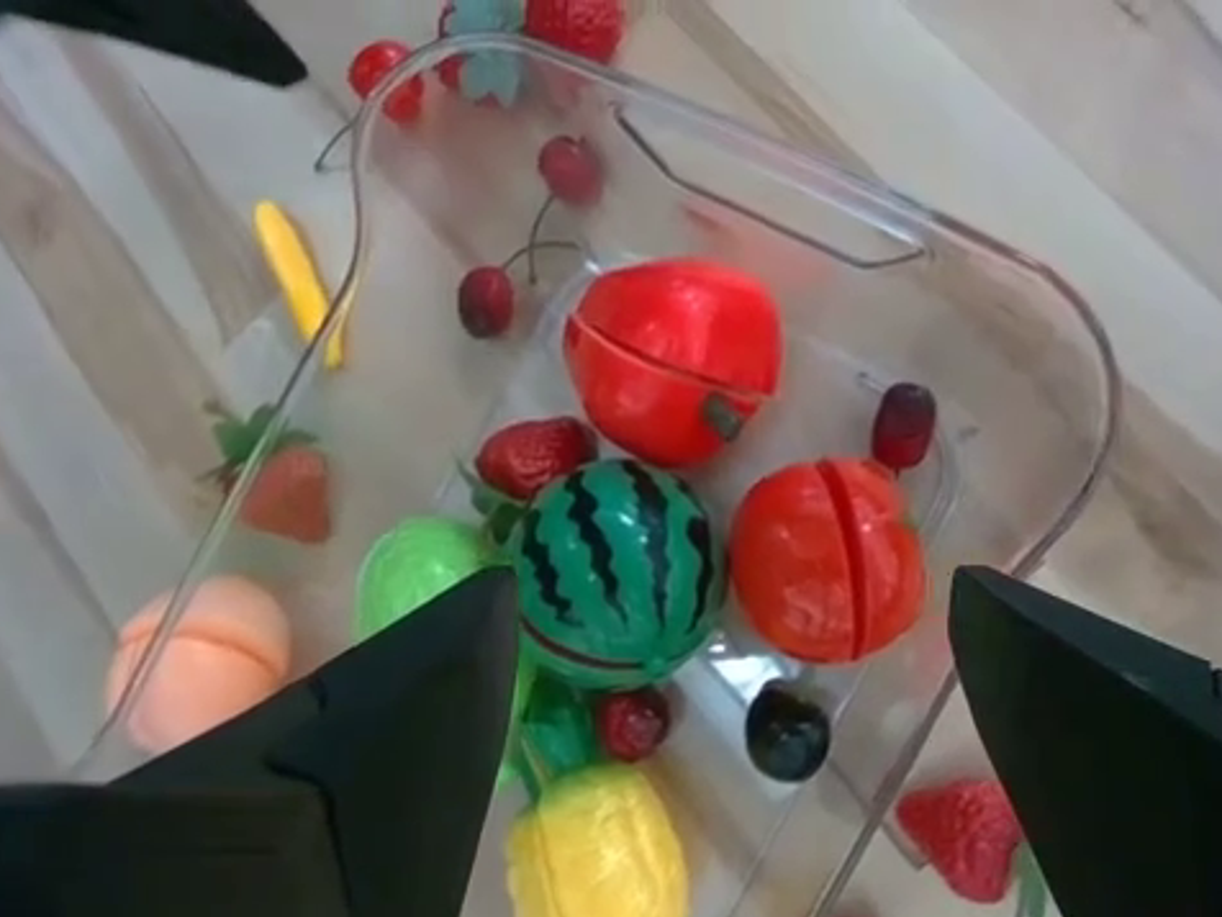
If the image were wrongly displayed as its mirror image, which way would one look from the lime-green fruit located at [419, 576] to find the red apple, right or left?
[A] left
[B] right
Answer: A
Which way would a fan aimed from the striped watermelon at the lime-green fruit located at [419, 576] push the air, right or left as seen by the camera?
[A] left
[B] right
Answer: A
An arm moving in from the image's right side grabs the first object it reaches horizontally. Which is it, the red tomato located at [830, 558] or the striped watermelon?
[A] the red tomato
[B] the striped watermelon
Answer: A
